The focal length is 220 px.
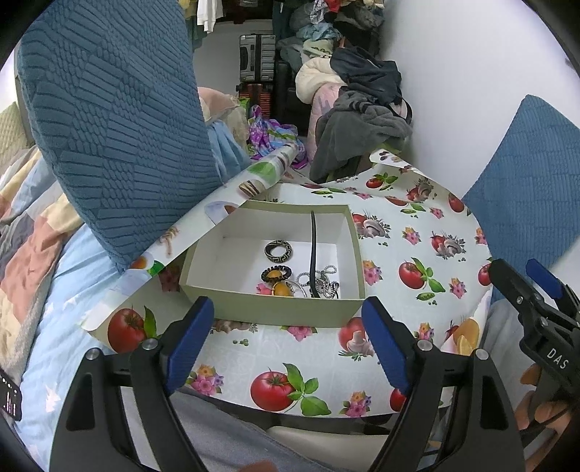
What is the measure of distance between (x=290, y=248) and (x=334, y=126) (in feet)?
2.276

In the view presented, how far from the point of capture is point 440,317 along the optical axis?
0.356m

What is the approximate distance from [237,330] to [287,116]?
155.8cm

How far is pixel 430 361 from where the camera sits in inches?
2.36

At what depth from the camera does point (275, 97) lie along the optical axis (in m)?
1.398

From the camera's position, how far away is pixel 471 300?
1.225 feet

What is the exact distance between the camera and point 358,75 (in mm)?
862

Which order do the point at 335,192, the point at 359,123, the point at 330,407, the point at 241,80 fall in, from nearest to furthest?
1. the point at 330,407
2. the point at 335,192
3. the point at 359,123
4. the point at 241,80

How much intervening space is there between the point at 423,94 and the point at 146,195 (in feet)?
3.864

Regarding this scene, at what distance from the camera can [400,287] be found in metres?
0.396

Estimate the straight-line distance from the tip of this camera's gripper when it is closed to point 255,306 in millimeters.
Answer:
168

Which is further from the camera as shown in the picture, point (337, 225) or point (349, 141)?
point (349, 141)

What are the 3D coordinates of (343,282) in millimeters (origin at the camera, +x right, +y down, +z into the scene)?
(95, 73, 369)

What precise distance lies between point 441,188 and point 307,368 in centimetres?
61.4

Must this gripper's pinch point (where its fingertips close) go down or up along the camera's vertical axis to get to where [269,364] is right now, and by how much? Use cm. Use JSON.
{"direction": "down", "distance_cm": 15.8}

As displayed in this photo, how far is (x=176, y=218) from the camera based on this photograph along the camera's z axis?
35.5cm

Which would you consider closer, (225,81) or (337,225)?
(337,225)

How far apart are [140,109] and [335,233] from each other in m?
0.397

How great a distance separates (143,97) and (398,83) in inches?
51.40

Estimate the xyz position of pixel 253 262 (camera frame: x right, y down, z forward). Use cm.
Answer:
(-6.5, 4.3, 41.6)

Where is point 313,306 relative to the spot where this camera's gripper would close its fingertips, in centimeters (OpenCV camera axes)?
(3.4, 5.0, 14.5)

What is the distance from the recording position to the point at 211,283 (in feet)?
1.247

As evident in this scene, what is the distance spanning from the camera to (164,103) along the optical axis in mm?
265

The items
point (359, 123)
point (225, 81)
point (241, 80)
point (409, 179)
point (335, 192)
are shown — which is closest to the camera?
point (335, 192)

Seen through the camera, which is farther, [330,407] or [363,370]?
[363,370]

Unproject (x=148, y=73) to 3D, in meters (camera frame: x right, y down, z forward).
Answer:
(-0.202, -0.243, 0.208)

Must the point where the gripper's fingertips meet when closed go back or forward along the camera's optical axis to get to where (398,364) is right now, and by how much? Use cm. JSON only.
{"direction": "back", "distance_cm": 6.2}
